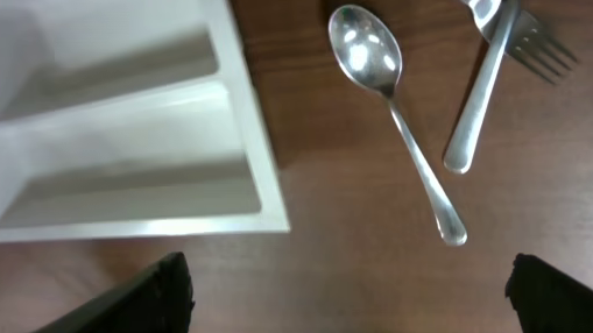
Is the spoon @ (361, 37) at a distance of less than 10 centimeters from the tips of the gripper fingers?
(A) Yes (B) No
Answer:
(B)
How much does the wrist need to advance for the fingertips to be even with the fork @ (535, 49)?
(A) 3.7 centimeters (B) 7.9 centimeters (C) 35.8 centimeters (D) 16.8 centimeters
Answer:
(D)
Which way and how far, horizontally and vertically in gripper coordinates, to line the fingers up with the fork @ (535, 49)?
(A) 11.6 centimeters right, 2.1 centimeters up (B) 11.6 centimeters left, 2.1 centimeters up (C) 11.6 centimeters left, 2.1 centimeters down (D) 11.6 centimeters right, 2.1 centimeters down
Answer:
(A)
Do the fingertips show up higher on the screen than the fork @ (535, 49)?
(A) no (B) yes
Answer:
(A)
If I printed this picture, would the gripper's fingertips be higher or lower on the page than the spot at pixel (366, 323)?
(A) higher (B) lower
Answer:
(A)
